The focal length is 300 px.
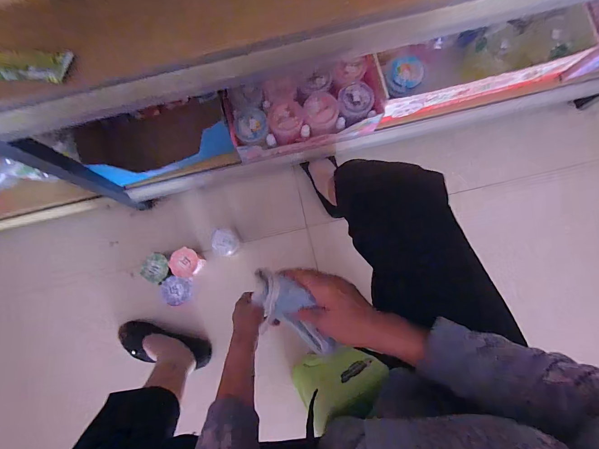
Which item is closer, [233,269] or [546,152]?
[233,269]

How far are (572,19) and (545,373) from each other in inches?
26.87

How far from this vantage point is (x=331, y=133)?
0.641m

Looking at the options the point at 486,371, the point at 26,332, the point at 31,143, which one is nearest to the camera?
the point at 486,371

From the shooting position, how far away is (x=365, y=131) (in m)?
0.674

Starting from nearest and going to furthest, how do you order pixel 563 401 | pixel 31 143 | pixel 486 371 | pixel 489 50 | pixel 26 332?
1. pixel 563 401
2. pixel 486 371
3. pixel 31 143
4. pixel 489 50
5. pixel 26 332

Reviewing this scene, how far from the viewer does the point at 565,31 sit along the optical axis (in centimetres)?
62.3

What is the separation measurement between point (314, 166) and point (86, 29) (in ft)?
1.611

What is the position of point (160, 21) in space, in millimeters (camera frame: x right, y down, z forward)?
(-253, -365, 554)

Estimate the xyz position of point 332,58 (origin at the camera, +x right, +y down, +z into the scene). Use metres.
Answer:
(0.063, -0.332, 0.631)

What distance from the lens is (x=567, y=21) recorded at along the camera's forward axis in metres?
0.616

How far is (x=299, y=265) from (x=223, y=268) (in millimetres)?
195

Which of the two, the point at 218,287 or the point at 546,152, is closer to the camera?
the point at 218,287

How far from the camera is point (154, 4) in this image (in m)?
0.533

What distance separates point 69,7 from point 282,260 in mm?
599

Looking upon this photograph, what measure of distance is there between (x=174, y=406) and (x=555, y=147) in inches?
42.45

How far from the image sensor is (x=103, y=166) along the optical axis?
0.562 meters

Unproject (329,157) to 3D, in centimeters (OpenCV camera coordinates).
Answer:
(7.2, -16.4, 75.8)

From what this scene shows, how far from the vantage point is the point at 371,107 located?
62.3cm

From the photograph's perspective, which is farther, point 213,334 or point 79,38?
point 213,334

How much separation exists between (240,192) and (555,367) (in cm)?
66.9

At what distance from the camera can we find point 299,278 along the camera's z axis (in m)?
0.379

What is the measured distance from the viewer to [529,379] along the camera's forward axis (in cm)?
27.6
